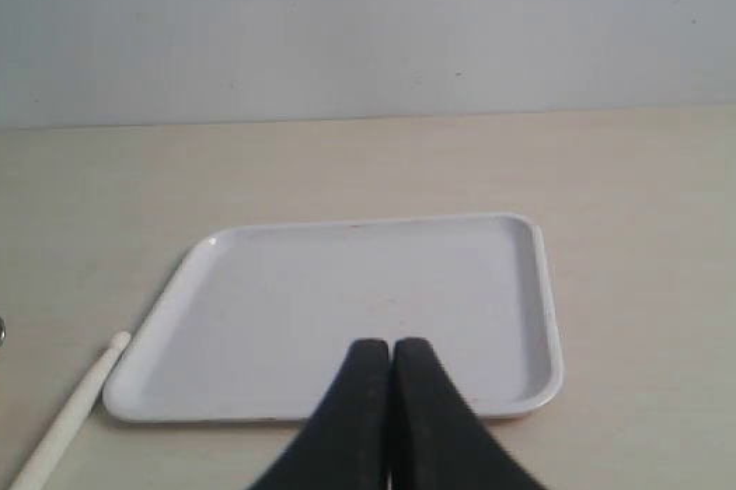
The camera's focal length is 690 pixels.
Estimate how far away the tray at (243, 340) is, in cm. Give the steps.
True size ~ 26.1 cm
Edge pixels: (144, 322), (552, 314)
Size in pixels = sqrt((552 - 144)**2 + (322 - 314)**2) = 408 px
Distance = focal length * true size / size in pixels = 690 * 26.1 / 408 = 44.1 cm
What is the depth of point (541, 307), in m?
0.418
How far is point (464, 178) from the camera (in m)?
0.588
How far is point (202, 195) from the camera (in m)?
0.625
